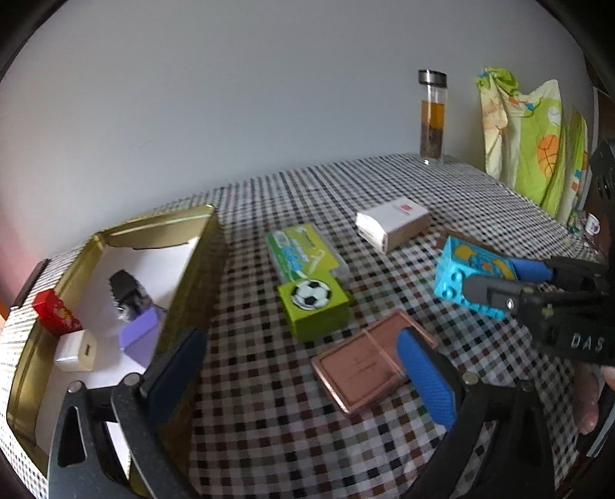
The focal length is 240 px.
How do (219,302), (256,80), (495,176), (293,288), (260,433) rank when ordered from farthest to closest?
(495,176)
(256,80)
(219,302)
(293,288)
(260,433)

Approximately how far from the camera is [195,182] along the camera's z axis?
0.39m

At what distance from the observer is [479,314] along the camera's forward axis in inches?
5.84

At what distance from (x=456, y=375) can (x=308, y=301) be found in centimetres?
9.6

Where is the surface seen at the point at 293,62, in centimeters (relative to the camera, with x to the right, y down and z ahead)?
(-1.4, -34.7, 29.9)

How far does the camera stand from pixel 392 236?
0.21 metres

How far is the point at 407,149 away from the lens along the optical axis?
0.46 m

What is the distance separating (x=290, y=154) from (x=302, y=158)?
0.080 ft

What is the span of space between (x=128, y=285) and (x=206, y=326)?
6.9cm

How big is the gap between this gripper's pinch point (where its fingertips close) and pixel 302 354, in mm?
32

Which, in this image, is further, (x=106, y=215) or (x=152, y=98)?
(x=106, y=215)

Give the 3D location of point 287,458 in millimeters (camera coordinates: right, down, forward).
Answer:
(-7, 108, 96)

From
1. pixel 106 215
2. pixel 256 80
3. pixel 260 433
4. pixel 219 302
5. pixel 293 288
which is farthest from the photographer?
pixel 106 215

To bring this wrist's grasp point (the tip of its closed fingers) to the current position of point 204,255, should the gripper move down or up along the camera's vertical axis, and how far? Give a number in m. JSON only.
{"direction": "up", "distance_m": 0.040}

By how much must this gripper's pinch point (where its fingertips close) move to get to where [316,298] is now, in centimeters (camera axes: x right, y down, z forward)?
(1.0, -1.2, 1.4)

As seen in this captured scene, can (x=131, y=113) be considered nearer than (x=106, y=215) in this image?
Yes

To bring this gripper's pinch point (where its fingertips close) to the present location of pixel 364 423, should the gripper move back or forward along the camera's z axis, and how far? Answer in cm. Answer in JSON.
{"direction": "back", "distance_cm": 2.3}

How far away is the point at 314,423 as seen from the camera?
111 millimetres

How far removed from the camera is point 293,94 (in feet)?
1.11

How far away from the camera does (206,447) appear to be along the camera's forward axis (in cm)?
10.0

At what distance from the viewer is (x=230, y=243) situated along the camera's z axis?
0.26 metres

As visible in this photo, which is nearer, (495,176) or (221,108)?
(221,108)

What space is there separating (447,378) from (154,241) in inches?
11.79

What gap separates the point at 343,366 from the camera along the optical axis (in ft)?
0.40

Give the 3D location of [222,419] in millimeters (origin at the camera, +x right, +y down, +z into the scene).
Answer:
(-48, 96, 115)

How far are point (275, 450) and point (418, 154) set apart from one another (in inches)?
23.38

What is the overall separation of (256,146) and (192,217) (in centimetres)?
23.0
